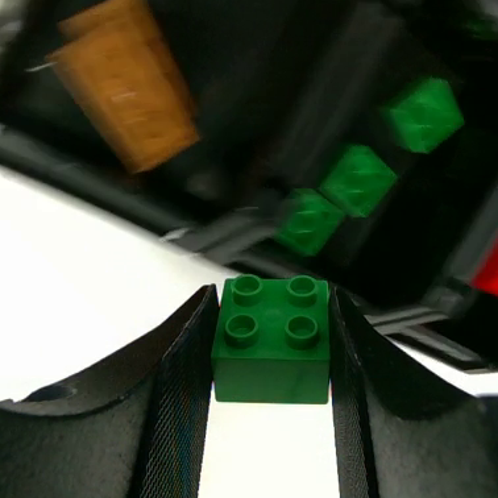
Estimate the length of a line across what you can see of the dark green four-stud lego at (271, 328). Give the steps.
Actual size ≈ 3.5 cm
Edges: (270, 402), (272, 279)
Size in the image = sqrt((272 - 270)^2 + (402 - 279)^2) = 123 px
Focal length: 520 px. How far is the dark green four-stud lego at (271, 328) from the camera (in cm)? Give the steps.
Distance = focal length * actual size / size in the image = 520 * 3.5 / 123 = 14.8 cm
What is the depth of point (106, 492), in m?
0.06
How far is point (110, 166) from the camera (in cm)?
24.0
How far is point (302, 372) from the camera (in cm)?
13.5
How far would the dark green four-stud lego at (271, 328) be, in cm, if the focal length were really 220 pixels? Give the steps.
Distance = focal length * actual size / size in the image = 220 * 3.5 / 123 = 6.3 cm
